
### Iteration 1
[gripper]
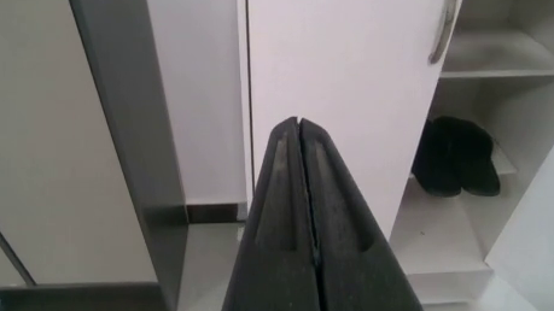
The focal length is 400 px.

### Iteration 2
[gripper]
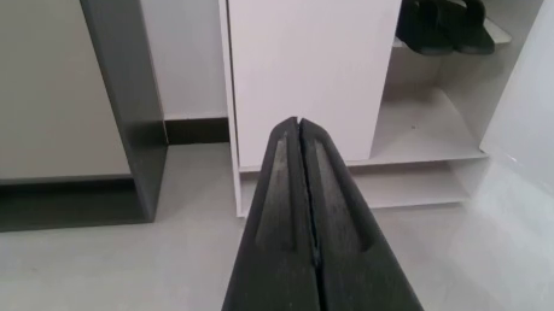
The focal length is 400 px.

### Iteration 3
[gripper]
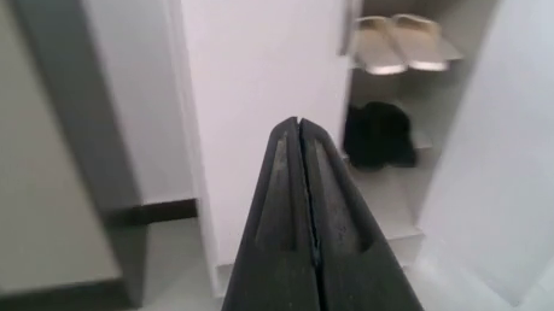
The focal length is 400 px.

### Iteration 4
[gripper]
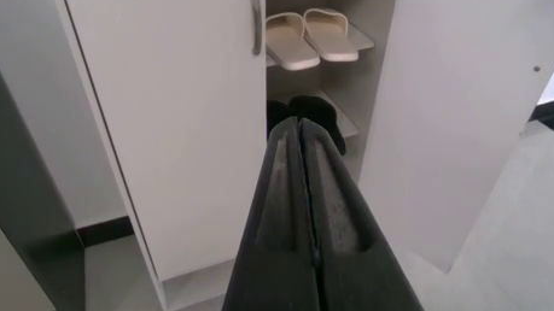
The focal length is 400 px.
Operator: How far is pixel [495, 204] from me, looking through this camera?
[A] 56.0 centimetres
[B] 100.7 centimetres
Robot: B
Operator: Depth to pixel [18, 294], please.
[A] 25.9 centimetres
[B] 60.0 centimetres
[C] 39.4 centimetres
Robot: B
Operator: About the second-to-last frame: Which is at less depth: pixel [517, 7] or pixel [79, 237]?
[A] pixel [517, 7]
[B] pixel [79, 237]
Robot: A
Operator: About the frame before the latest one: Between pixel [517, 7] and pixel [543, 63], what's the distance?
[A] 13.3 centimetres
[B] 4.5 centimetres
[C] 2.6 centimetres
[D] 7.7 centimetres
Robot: D
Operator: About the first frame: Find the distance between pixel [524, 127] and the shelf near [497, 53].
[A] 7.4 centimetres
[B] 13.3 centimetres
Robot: B
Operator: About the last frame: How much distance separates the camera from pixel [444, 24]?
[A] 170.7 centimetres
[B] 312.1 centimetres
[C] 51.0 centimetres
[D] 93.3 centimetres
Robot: C
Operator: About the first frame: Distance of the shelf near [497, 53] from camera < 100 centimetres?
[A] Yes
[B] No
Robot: A
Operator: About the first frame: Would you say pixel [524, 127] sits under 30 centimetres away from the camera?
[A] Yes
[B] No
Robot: B
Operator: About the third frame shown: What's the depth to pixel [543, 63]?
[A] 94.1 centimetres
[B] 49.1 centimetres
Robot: B
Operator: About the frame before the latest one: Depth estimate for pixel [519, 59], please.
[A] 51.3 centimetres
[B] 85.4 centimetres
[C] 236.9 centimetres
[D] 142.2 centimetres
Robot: A
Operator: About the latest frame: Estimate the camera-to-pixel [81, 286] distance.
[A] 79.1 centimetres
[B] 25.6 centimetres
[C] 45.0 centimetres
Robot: A
